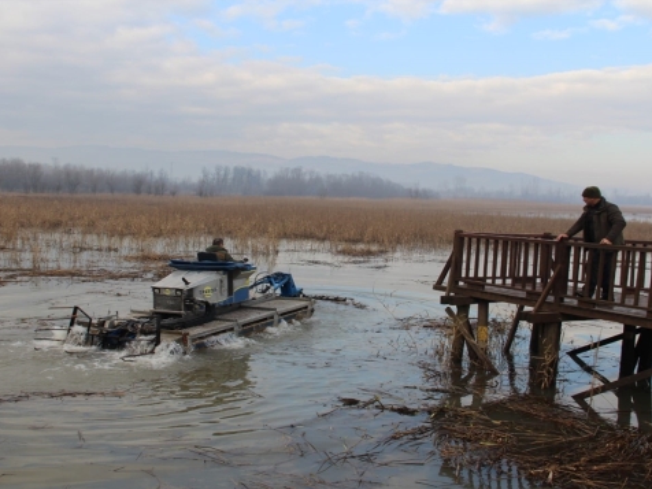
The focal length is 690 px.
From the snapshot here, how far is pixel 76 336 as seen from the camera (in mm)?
11151

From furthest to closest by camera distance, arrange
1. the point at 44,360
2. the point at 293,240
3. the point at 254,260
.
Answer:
the point at 293,240 > the point at 254,260 > the point at 44,360

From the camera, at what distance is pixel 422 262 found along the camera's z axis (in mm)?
26476

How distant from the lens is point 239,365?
10.9 meters

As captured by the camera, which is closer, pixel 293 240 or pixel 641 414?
pixel 641 414

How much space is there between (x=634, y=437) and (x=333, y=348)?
5638 mm

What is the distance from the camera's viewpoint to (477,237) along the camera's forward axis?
1101 cm

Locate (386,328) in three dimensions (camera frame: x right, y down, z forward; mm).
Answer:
(1275, 1756, 14580)

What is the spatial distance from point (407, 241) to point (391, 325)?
17.3 meters

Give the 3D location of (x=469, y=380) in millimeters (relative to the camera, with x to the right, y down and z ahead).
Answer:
(2171, 2062, 10608)

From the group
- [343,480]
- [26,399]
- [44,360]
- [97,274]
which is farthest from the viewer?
[97,274]

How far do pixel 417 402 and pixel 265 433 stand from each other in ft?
7.90

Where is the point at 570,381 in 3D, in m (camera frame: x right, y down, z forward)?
(3.81, 2.14, 10.96)

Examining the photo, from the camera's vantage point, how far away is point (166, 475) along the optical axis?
6501mm

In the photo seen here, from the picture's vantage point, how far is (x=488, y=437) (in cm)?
779

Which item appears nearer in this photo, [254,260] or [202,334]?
[202,334]

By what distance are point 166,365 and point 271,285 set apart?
616 centimetres

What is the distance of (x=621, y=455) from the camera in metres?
7.32

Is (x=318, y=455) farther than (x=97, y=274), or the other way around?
(x=97, y=274)

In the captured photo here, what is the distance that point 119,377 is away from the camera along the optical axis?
9.69 meters

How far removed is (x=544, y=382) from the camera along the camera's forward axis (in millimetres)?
10185

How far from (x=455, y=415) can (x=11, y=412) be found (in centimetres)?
534

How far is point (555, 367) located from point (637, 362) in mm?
2438
